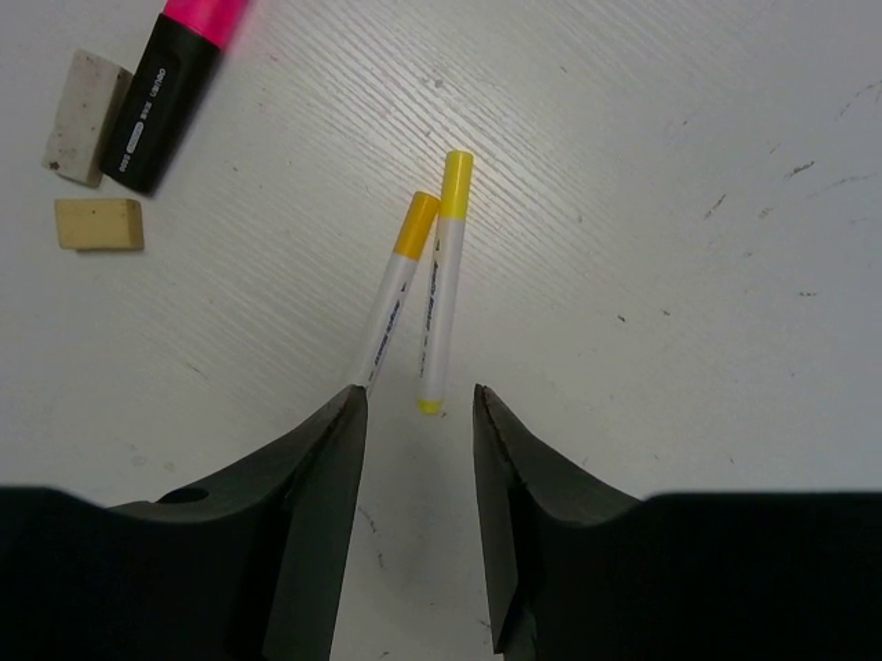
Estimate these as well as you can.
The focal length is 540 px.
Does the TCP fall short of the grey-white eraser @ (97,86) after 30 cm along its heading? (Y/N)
N
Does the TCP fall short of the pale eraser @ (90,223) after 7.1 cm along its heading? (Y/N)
Y
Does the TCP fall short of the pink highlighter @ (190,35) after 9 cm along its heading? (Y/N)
Y
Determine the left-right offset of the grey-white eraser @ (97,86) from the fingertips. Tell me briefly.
About 14.5 cm left.
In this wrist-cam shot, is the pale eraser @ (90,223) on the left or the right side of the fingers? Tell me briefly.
Left, no doubt.
